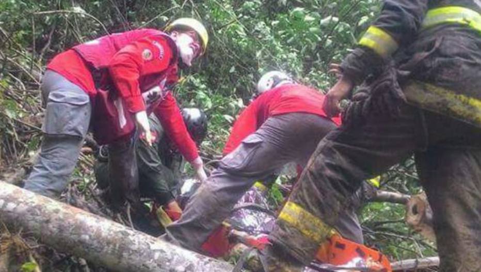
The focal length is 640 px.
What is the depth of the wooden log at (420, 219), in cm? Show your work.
Edge pixels: (423, 191), (429, 240)
Real span ≈ 25.0 cm
Apparent span = √((429 − 423)² + (240 − 191)²) = 49 px
Distance from the camera = focal length × real span ÷ apparent span = 640 × 25.0 ÷ 49 = 326.5 cm
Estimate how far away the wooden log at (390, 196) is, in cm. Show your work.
Edge pixels: (372, 195), (409, 199)
Real span ≈ 28.3 cm
Apparent span = √((409 − 372)² + (199 − 195)²) = 37 px
Distance from the camera = focal length × real span ÷ apparent span = 640 × 28.3 ÷ 37 = 489.5 cm
